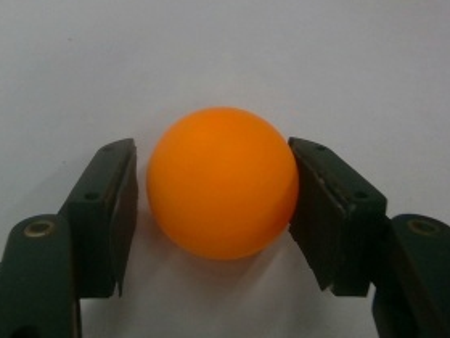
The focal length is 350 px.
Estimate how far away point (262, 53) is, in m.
0.15
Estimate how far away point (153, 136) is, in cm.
12.3
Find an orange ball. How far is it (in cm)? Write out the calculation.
Position in the image: (222, 185)
Endpoints: (147, 183), (298, 183)
Size in the image = 298 - 147 = 151 px
Actual size ≈ 3.2 cm
Depth = focal length · actual size / size in the image = 350 · 3.2 / 151 = 7.4 cm
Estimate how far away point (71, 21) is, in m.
0.15
